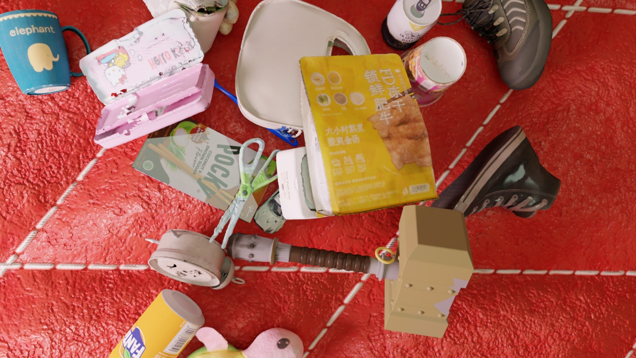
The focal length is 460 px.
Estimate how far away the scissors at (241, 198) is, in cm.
66.3
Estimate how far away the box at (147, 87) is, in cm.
64.4
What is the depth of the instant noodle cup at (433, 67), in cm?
69.3
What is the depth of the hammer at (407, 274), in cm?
65.7
